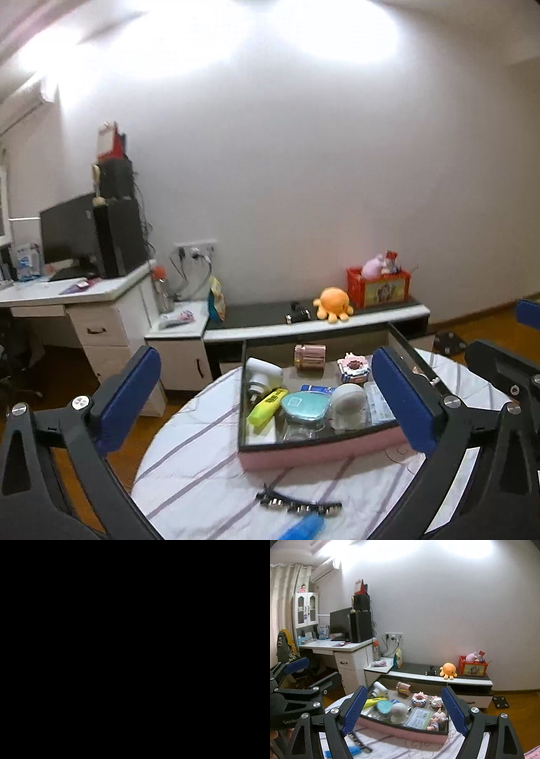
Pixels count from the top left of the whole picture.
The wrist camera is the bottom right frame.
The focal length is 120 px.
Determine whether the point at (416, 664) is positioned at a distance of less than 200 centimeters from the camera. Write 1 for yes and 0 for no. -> 1
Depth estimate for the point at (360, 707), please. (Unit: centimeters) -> 9.3 centimeters
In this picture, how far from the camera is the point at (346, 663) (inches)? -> 44.5 inches
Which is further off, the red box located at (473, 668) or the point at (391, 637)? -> the point at (391, 637)
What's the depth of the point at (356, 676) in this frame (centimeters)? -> 115.3 centimeters
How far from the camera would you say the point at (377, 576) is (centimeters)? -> 131.3 centimeters
